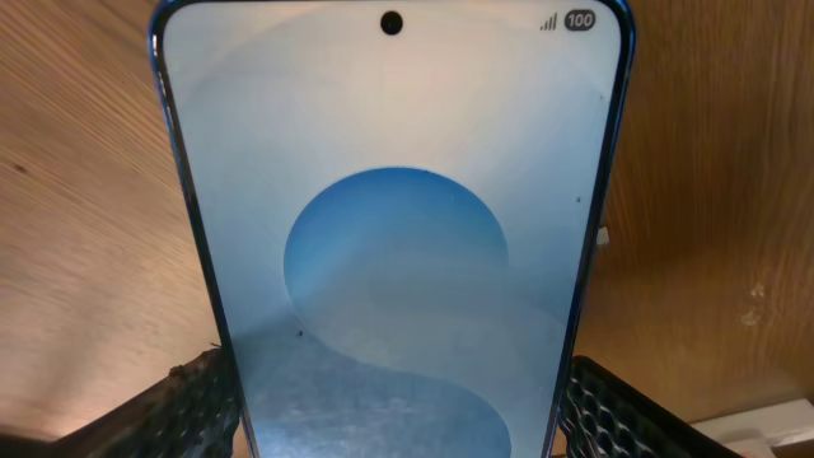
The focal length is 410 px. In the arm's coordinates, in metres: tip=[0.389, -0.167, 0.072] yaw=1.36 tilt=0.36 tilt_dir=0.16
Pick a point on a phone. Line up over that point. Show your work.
Phone: at (394, 127)
Spot straight below the gripper: (403, 376)
Offset right in the image ≈ 0.001 m
Offset up in the image ≈ 0.053 m
Image right, in the arm's axes = (cos(yaw), sin(yaw)) = (cos(1.36), sin(1.36)) = (0.209, 0.978)
Image up, in the arm's axes = (-sin(yaw), cos(yaw)) = (-0.978, 0.209)
Move = offset right × image right + offset up × image up = 0.001 × (0.209, 0.978) + 0.053 × (-0.978, 0.209) = (-0.052, 0.012) m
Goal = tip + move = (0.389, -0.167) + (-0.052, 0.012) = (0.337, -0.155) m
Distance to move = √((-0.052)² + 0.012²) = 0.053 m
Lined up before the move (within 0.02 m)? 0.053 ≥ 0.02, so no
